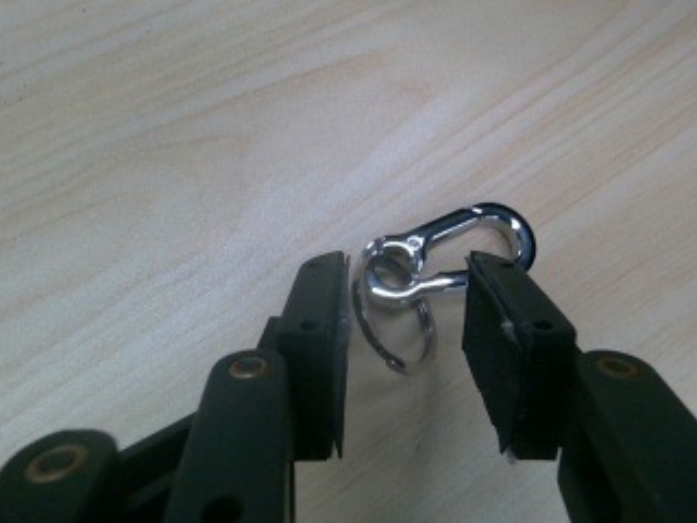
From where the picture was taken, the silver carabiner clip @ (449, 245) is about 13 centimetres away.
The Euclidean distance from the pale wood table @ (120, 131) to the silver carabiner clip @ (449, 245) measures 9 centimetres.
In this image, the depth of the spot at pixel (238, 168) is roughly 12 centimetres.
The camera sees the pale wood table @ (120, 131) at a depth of 12 centimetres.
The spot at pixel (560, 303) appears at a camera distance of 13 centimetres.
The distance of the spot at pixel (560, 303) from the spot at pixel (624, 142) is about 5 centimetres.
